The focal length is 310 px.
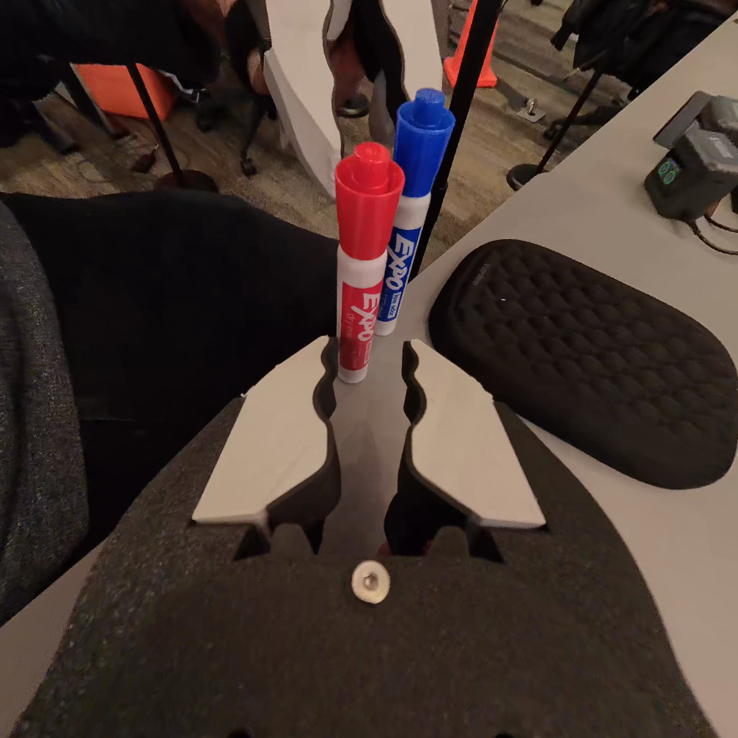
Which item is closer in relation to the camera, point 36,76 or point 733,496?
point 733,496

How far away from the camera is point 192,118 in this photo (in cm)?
149.6

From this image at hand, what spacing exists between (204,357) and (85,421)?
7.6cm

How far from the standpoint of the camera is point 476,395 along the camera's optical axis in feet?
0.31

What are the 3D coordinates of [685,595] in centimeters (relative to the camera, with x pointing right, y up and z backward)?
(15.1, -10.8, -14.7)

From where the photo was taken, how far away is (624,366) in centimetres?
18.1

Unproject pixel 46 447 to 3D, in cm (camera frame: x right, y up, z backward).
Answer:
(-17.5, -4.3, -16.8)

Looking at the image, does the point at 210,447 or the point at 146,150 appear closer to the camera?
the point at 210,447

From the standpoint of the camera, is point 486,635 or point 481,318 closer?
point 486,635

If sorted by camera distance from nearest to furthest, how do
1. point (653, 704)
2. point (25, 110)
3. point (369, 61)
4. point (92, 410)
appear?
point (653, 704) < point (369, 61) < point (92, 410) < point (25, 110)

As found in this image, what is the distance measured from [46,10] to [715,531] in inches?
19.20

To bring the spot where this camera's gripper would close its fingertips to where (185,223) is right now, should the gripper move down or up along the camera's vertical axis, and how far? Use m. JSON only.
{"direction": "up", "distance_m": 0.109}

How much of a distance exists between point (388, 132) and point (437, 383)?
0.15 meters

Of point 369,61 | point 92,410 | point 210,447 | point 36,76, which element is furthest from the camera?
point 36,76

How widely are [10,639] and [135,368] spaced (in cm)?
13.9

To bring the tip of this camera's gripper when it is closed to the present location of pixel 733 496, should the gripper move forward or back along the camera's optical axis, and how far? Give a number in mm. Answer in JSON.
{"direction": "forward", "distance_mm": 28}

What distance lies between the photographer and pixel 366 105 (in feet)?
5.43

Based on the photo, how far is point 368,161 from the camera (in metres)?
0.08

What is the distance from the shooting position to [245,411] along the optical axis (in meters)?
0.09

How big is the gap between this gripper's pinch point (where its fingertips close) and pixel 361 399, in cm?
4.5

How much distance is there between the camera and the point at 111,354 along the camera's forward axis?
204 millimetres

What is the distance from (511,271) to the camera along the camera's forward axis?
8.24 inches

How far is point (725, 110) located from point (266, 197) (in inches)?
52.54

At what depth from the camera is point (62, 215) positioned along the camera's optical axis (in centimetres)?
23.7

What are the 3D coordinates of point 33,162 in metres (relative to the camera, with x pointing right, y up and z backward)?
(-1.365, 0.841, -1.260)

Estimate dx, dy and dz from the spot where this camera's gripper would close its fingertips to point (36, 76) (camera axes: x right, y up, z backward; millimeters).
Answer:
(-246, 205, -86)

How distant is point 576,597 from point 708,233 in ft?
1.65
